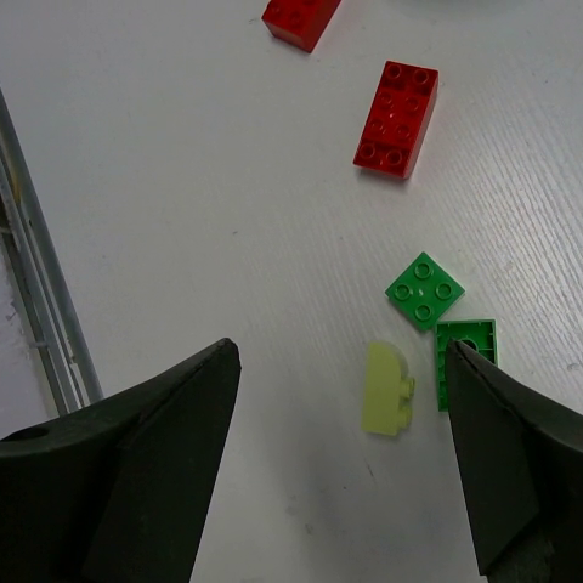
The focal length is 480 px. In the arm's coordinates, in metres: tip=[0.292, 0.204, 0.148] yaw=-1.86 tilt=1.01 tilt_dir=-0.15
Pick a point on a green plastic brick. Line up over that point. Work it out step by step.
Green plastic brick: at (424, 290)
Spot straight below the gripper: (391, 350)
Offset right in the picture ~ 0.016 m
Offset up in the picture ~ 0.033 m
Picture right, in the arm's axes = (cos(yaw), sin(yaw)) = (cos(-1.86), sin(-1.86)) = (-0.285, -0.958)
Picture up, in the arm's axes = (-sin(yaw), cos(yaw)) = (0.958, -0.285)
Move = offset right * picture right + offset up * picture up = 0.016 * (-0.285, -0.958) + 0.033 * (0.958, -0.285) = (0.027, -0.025) m
Target = tip + move = (0.292, 0.204) + (0.027, -0.025) = (0.319, 0.179) m
Length of the move = sqrt(0.027**2 + (-0.025)**2) = 0.037 m
Lined up before the move (within 0.02 m)? 0.037 >= 0.02, so no
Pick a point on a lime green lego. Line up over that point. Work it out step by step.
Lime green lego: at (389, 391)
Spot straight below the gripper: (391, 350)
Offset right in the picture ~ -0.002 m
Offset up in the picture ~ -0.021 m
Picture right, in the arm's axes = (cos(yaw), sin(yaw)) = (cos(-1.86), sin(-1.86)) = (-0.285, -0.958)
Picture up, in the arm's axes = (-sin(yaw), cos(yaw)) = (0.958, -0.285)
Move = offset right * picture right + offset up * picture up = -0.002 * (-0.285, -0.958) + (-0.021) * (0.958, -0.285) = (-0.020, 0.008) m
Target = tip + move = (0.292, 0.204) + (-0.020, 0.008) = (0.272, 0.212) m
Length of the move = sqrt((-0.020)**2 + 0.008**2) = 0.022 m
Lined up before the move (within 0.02 m)? 0.022 >= 0.02, so no
